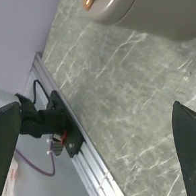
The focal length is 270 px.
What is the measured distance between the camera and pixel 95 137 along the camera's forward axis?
0.584 metres

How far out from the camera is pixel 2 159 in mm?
126

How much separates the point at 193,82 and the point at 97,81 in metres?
0.249

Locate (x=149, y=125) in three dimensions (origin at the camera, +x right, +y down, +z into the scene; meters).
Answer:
(0.088, 0.046, 0.451)

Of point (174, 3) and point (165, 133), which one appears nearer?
point (174, 3)

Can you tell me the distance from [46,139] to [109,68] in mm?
345

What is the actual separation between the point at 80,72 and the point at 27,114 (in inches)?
6.28

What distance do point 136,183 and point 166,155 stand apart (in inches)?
3.57

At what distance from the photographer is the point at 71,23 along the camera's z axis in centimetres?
69.2

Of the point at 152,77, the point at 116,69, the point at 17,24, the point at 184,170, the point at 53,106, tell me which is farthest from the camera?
the point at 17,24

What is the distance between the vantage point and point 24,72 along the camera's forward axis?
90.7cm

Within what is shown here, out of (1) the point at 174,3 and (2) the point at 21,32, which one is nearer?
(1) the point at 174,3

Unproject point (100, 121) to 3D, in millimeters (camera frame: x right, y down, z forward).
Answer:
(6, 49, 571)

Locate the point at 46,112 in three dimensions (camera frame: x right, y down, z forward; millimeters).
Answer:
(-126, 34, 653)

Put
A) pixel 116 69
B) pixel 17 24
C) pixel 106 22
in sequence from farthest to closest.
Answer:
1. pixel 17 24
2. pixel 116 69
3. pixel 106 22

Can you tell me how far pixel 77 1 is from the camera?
26.30 inches

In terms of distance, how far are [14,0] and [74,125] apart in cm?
40.1

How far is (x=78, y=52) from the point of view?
65.6cm

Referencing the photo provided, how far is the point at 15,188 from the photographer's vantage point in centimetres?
99.8

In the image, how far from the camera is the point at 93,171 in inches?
22.96

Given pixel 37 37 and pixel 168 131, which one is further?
pixel 37 37

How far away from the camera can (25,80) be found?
927 mm

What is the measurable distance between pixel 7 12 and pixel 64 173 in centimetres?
47.9
